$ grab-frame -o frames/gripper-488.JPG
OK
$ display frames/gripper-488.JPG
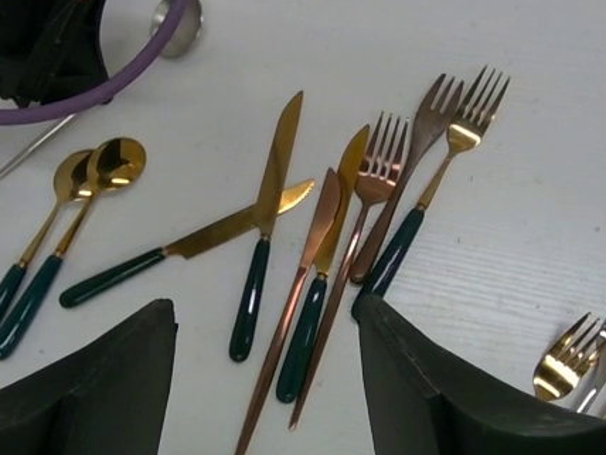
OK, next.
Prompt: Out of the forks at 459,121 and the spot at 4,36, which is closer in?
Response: It's the spot at 4,36.

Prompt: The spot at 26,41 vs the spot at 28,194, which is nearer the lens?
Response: The spot at 26,41 is closer.

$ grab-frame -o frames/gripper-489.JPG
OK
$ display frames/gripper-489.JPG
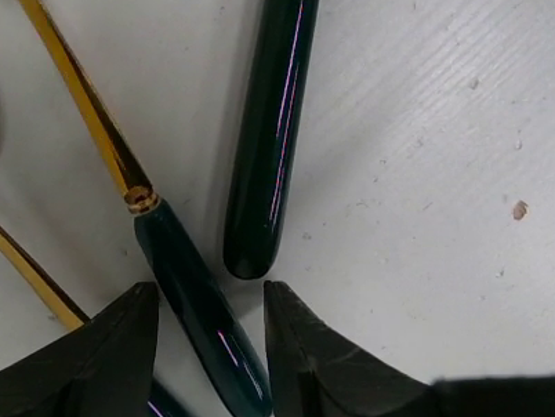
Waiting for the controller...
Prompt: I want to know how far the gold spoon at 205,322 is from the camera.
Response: It's 139 mm away.

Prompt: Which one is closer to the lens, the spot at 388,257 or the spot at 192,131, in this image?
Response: The spot at 192,131.

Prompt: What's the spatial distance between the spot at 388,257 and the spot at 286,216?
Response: It's about 33 mm.

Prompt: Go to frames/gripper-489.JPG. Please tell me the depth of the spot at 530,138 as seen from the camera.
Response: 142 mm, roughly.

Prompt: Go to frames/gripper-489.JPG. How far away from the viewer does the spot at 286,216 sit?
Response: Roughly 142 mm.

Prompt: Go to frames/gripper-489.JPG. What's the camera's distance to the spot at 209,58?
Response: About 120 mm.

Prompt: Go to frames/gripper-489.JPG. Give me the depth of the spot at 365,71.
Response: About 127 mm.

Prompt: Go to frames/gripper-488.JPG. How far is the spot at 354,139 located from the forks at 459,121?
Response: About 73 mm apart.

